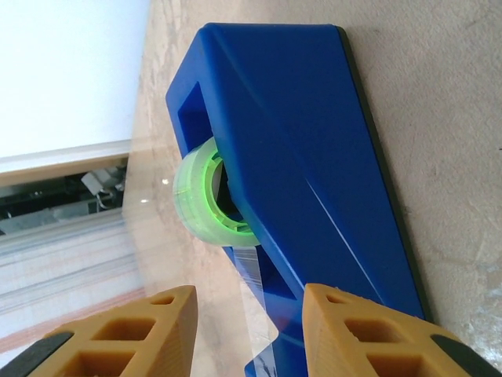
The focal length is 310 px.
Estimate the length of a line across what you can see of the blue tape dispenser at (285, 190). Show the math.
Real size ≈ 8.4 cm
Endpoints: (183, 223), (384, 160)
Size in the image = √((384 - 183)² + (223 - 160)²) = 211 px
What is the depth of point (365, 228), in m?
0.12
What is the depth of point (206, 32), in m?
0.10
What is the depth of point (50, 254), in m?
0.86
